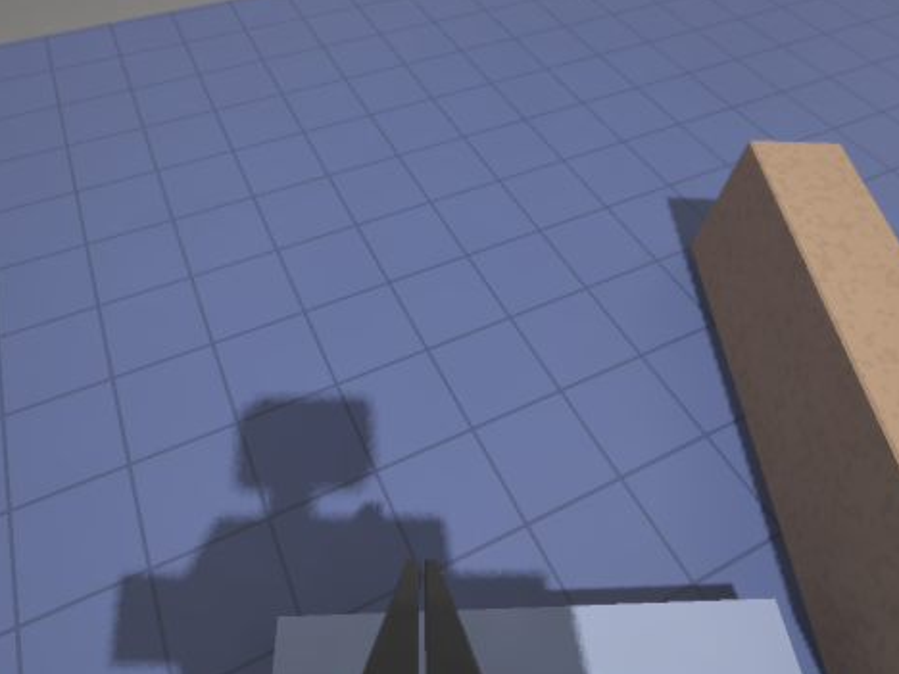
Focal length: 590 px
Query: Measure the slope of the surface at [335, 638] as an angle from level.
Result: 0 deg
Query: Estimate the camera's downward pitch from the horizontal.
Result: 55 deg
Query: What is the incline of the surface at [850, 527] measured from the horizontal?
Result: 90 deg
